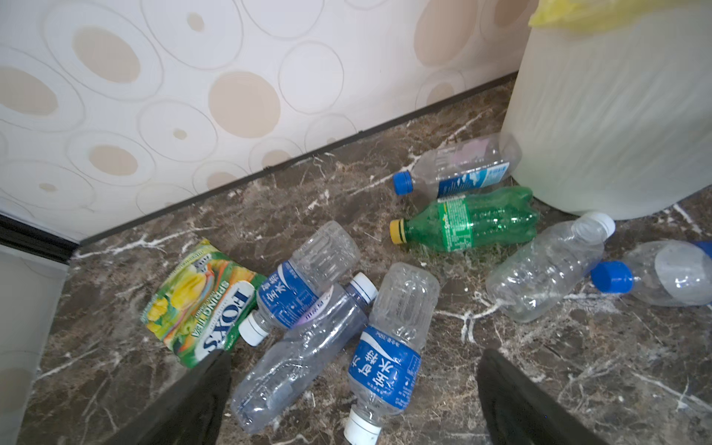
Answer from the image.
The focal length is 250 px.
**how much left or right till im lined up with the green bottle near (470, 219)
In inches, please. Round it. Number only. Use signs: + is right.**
5

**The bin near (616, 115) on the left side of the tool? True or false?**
false

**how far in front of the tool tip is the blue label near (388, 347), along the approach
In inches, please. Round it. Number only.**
4

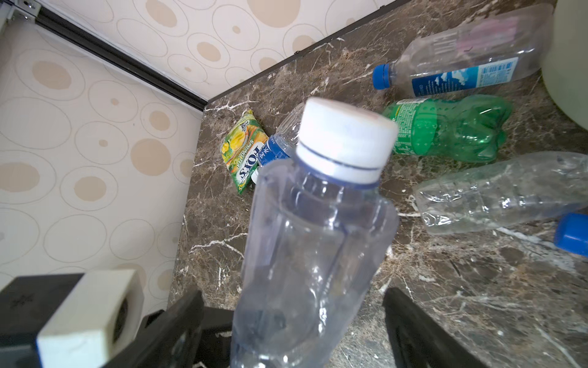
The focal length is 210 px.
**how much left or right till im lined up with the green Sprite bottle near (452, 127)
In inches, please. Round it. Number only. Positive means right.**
6

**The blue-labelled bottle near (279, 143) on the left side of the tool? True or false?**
true

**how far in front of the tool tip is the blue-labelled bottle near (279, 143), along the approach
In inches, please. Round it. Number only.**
11

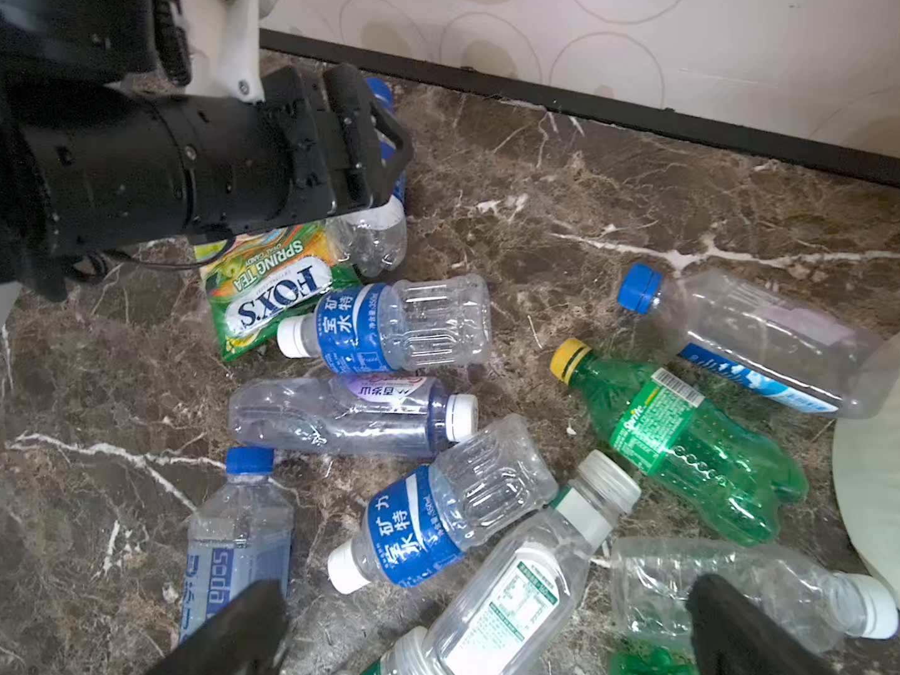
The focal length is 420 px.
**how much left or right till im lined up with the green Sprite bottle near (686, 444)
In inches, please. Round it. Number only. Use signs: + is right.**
5

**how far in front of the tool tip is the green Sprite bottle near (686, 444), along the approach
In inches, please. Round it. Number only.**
5

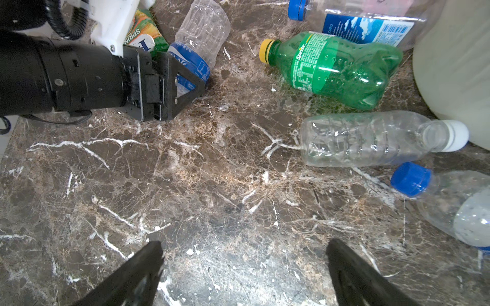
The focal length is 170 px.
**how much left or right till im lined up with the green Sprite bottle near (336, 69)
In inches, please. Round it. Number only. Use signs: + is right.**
4

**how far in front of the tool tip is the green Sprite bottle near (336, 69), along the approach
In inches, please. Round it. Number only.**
5

